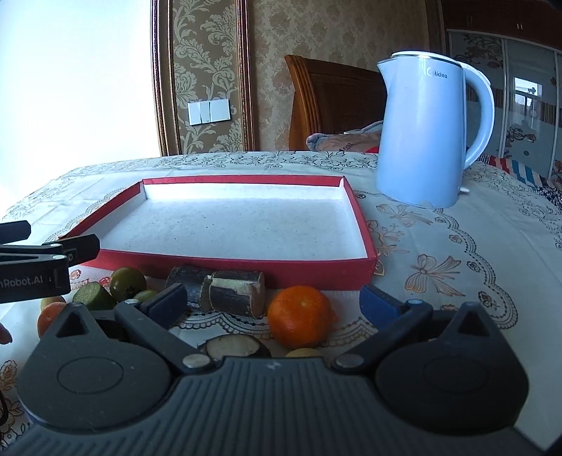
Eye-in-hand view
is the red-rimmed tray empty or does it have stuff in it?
The tray looks empty.
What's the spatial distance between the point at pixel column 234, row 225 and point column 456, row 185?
Somewhere around 345 mm.
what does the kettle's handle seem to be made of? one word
Plastic
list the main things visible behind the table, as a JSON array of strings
["chair", "wall switches", "patterned wallpaper", "cabinet"]
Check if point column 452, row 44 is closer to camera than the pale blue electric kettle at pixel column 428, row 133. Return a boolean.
false
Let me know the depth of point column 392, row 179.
Roughly 373 mm.
